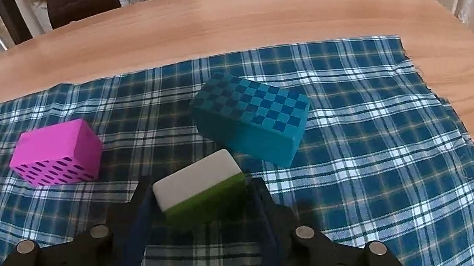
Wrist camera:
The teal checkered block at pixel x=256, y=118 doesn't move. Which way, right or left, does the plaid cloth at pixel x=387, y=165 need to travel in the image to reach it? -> left
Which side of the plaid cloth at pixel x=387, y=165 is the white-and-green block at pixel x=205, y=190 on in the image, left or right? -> left
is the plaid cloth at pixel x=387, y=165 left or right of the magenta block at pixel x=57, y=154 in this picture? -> right
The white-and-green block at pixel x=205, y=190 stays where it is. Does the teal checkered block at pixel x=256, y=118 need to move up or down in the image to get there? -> down
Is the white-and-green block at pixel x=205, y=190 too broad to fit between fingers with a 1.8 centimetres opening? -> yes
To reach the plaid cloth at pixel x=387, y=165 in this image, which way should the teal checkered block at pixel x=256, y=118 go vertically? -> down
